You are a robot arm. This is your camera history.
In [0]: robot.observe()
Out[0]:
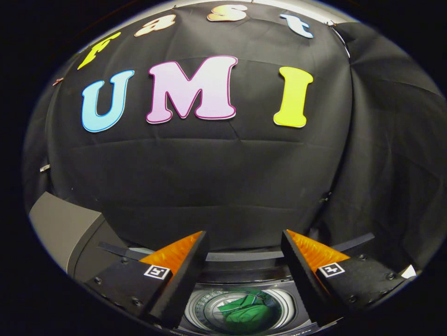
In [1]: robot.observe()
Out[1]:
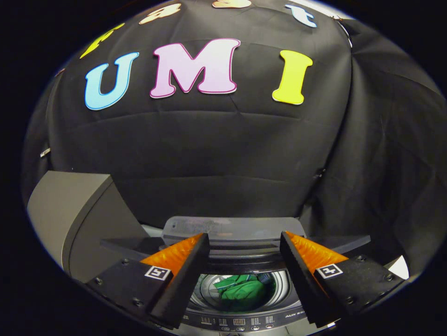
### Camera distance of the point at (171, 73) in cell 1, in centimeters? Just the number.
48.4

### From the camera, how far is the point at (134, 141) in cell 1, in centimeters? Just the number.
64.6

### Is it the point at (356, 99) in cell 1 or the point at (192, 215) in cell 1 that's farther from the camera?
point at (192, 215) in cell 1

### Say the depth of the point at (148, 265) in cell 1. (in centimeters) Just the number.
6.9

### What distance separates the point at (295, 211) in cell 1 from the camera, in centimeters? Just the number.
94.9

